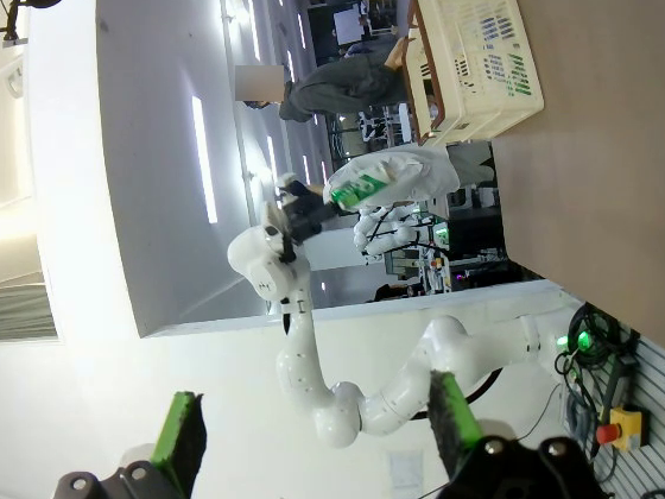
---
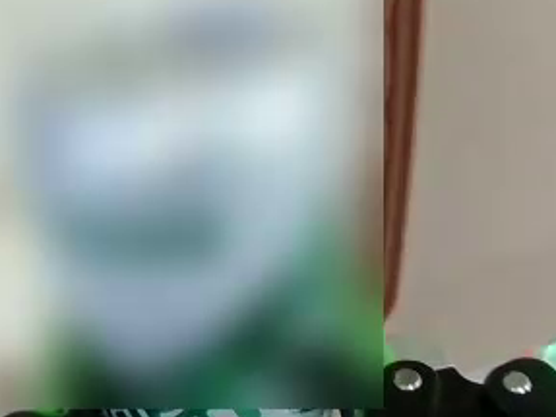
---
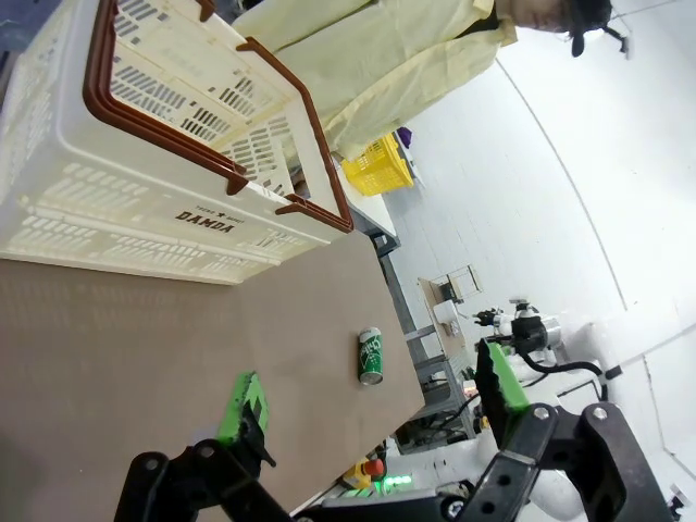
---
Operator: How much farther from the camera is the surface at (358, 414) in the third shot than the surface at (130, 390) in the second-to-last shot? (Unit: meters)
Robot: 0.7 metres
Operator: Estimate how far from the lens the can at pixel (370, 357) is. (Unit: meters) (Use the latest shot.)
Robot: 0.9 metres
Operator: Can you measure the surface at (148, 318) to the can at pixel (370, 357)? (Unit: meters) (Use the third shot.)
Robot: 0.5 metres
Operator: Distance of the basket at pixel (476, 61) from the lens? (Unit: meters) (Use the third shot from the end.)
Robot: 0.7 metres
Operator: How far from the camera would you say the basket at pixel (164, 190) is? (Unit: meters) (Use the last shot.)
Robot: 0.3 metres
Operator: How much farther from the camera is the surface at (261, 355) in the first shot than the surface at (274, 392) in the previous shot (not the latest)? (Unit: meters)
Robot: 1.9 metres
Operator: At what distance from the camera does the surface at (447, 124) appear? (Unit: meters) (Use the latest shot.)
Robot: 4.5 metres
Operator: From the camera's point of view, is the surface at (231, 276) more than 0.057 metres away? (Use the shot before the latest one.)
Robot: Yep
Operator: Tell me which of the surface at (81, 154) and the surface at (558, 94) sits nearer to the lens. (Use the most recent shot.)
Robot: The surface at (81, 154)
